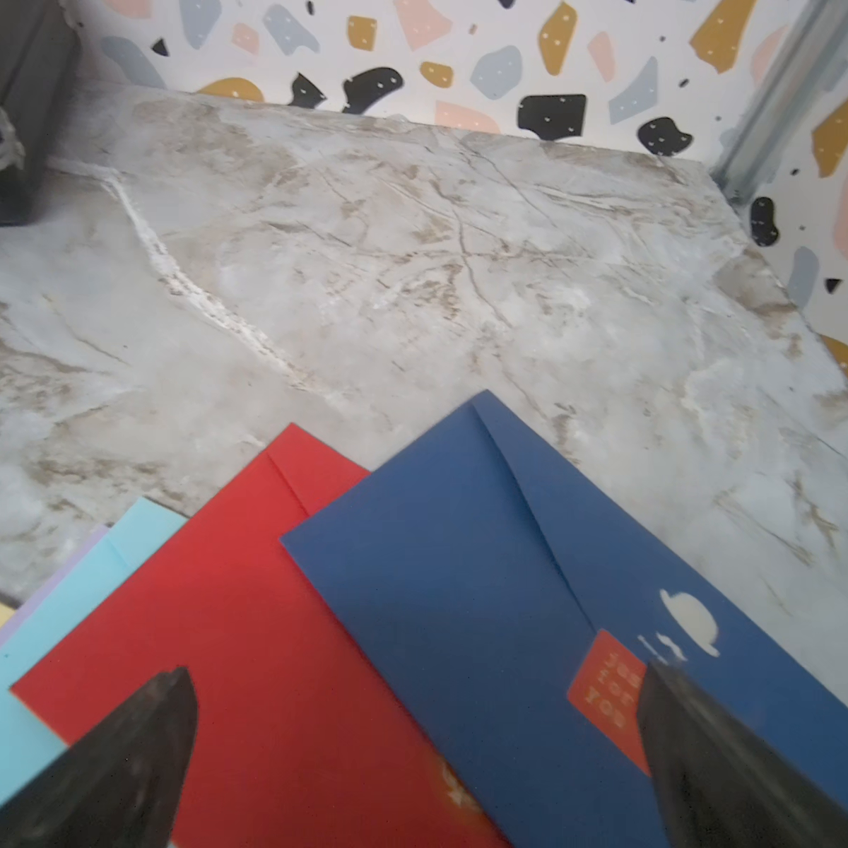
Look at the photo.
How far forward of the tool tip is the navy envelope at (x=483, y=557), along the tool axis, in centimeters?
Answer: 7.0 cm
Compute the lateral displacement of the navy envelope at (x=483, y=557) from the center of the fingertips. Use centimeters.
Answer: 2.2 cm to the right
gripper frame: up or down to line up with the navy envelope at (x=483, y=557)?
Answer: down
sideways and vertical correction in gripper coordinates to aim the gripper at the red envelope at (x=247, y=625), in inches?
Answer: 2.1 in to the left, 1.3 in down
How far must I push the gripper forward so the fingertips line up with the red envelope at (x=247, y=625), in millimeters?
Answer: 43 mm
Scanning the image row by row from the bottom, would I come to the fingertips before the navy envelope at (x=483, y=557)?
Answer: yes
